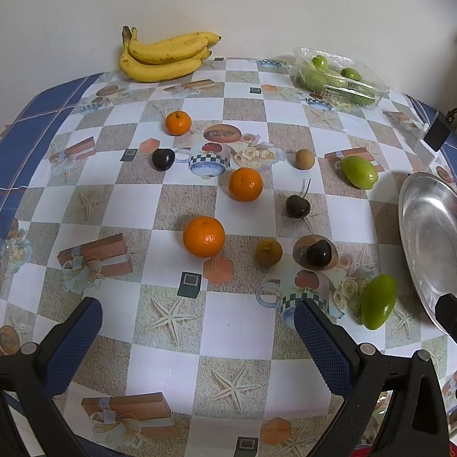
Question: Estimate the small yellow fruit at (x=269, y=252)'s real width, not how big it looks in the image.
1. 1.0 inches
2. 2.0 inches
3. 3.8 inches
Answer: 1

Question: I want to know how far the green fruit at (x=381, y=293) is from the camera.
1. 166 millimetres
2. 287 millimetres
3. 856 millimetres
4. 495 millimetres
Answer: 1

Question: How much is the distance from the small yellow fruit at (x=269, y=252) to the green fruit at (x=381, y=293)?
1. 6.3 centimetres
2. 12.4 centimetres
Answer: 2

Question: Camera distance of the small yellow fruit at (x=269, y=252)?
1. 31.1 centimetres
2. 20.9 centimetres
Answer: 2

